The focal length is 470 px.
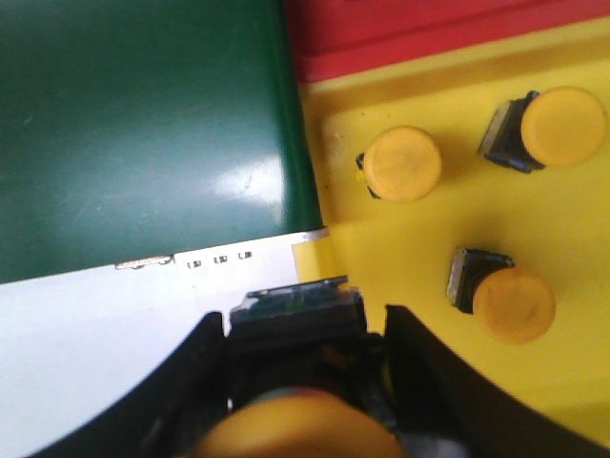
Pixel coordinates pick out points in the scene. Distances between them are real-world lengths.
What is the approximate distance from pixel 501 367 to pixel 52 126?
0.30 m

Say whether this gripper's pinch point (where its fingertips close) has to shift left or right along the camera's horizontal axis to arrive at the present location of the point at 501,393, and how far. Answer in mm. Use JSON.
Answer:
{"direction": "right", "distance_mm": 29}

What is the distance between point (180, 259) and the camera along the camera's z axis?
24.5 cm

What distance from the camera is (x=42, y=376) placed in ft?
1.10

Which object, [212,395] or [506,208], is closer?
[212,395]

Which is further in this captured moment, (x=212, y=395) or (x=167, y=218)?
(x=167, y=218)

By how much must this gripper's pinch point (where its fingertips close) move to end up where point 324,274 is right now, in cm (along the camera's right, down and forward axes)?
(1.1, 0.2, 17.0)

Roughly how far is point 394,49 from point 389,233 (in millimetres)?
111

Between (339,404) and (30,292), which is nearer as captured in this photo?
(339,404)

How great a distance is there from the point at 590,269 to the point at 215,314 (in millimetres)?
267

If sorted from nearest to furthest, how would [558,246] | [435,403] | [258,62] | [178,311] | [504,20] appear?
[435,403]
[258,62]
[504,20]
[558,246]
[178,311]

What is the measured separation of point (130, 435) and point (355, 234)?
24.6cm

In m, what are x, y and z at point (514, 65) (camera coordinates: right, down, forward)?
(0.123, -0.088, 0.274)

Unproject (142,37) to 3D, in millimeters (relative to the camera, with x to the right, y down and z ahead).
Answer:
(-80, -91, 238)

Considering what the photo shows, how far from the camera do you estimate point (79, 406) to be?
0.33 meters

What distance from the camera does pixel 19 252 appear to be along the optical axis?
9.92 inches

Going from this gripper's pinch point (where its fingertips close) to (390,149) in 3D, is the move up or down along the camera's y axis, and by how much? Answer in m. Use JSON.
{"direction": "up", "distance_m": 0.065}

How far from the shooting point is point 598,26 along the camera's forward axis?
0.842 ft

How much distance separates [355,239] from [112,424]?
243 mm

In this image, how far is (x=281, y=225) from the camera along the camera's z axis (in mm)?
239

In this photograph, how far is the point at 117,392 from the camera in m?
0.33

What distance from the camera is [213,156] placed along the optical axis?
0.24 meters

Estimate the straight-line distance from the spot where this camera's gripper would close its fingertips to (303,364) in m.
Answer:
0.02

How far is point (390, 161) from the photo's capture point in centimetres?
22.5

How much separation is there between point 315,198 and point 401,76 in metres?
0.09

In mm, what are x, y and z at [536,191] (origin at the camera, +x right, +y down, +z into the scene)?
(145, -17, 293)

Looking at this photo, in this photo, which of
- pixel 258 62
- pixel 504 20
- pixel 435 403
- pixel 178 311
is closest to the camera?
pixel 435 403
